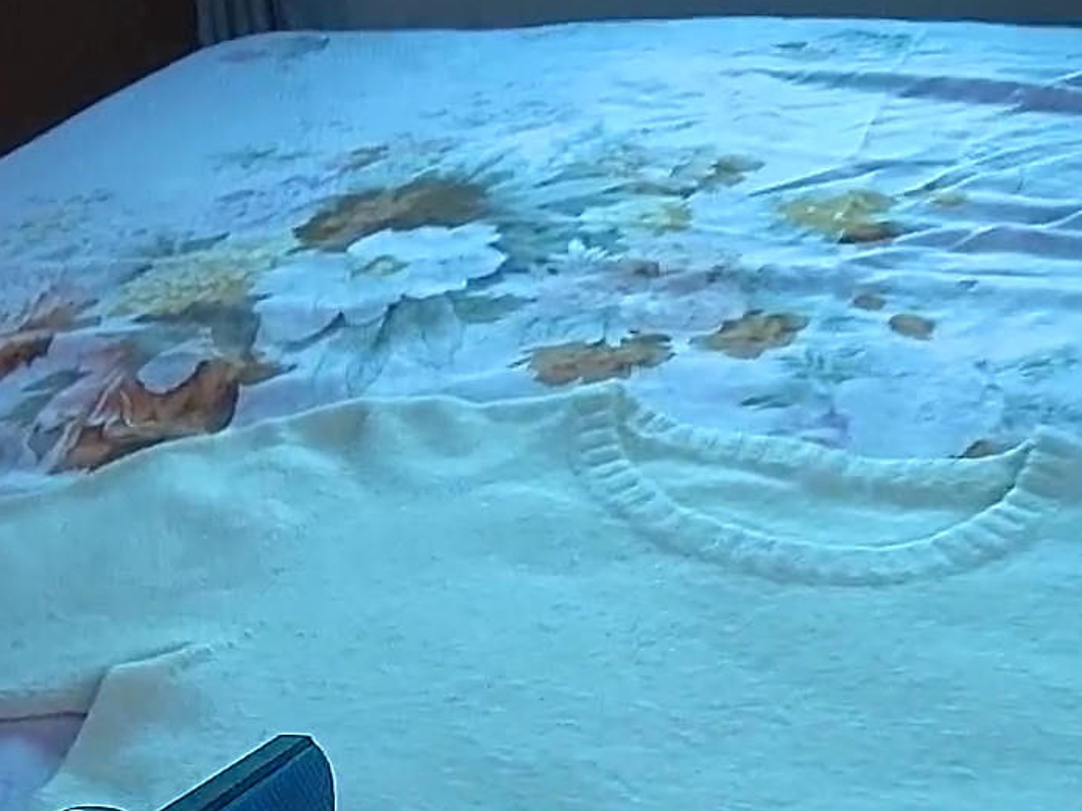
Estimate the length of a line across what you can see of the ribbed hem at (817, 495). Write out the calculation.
Real size ~ 15.8 cm
Edges: (578, 469), (1041, 521)
Size in the image = sqrt((1041 - 578)**2 + (521 - 469)**2) = 466 px
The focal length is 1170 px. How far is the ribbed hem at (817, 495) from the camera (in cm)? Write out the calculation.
Distance = focal length * real size / size in the image = 1170 * 15.8 / 466 = 39.7 cm
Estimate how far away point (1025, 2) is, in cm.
169.9
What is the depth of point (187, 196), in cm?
75.8
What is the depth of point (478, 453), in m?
0.413
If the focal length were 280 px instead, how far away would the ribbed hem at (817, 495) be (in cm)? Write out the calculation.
Distance = focal length * real size / size in the image = 280 * 15.8 / 466 = 9.5 cm
